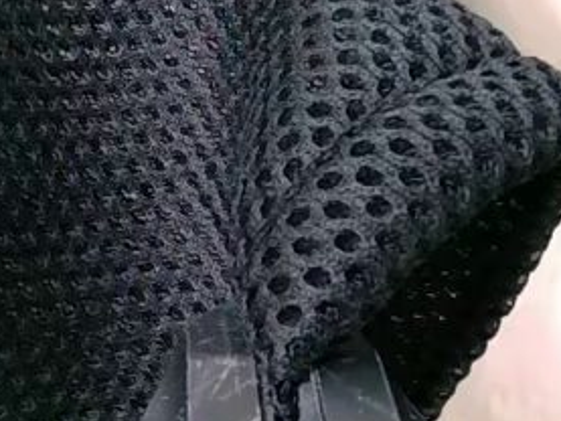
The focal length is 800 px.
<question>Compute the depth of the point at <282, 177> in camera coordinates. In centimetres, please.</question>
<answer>8.2 centimetres</answer>
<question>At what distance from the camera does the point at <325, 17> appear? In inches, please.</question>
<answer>3.9 inches</answer>
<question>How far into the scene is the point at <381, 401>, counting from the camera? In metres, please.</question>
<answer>0.068 metres</answer>
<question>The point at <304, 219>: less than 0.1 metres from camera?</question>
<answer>Yes</answer>
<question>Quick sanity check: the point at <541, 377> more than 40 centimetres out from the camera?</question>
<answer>No</answer>
